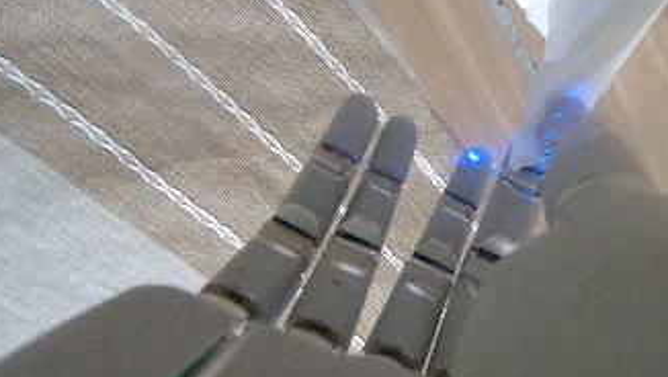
farther from camera: point (394,255) or point (117,15)?
=> point (394,255)
How far away from the viewer does point (265,91) sit, in centimeters? No need to be exact.
=> 53
Between point (15,93) and point (117,15), what's the distance, in centimeters? No need to be exact.
=> 12
What is the depth value of point (222,111), in centimeters? No need to be exact.
=> 53
Compute the depth of point (406,101) in camera coordinates. Give it in centimeters. No need to be exact.
=> 55
What distance separates point (152,244) from the camera, in centimeters? No need to be exact.
=> 54
